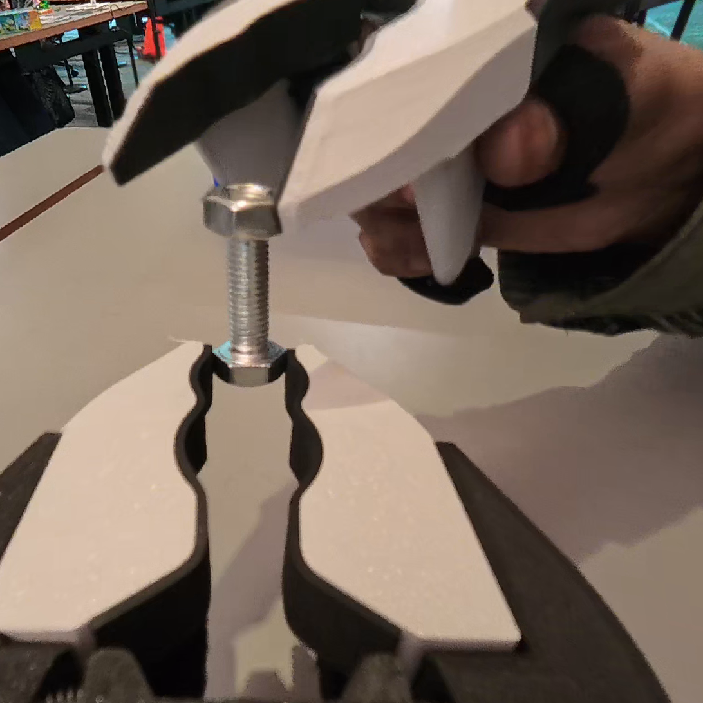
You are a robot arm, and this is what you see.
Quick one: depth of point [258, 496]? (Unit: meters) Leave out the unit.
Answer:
0.239
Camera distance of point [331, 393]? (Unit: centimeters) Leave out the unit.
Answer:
10.8
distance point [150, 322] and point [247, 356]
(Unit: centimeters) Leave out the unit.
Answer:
25.5
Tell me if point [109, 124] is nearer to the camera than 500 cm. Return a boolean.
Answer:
True
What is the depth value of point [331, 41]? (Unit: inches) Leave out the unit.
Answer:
5.7
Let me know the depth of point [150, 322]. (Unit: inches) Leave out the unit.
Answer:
13.7
